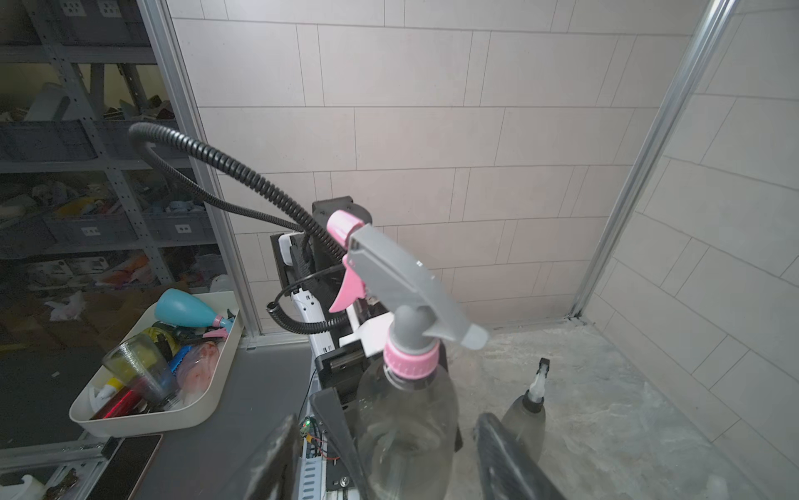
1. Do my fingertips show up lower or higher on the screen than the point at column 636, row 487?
In the image, the fingertips appear higher than the point at column 636, row 487.
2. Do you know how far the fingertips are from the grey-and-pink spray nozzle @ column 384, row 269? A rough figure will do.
Close to 6 cm.
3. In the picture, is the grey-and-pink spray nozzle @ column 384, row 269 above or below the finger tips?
In the picture, the grey-and-pink spray nozzle @ column 384, row 269 is above the finger tips.
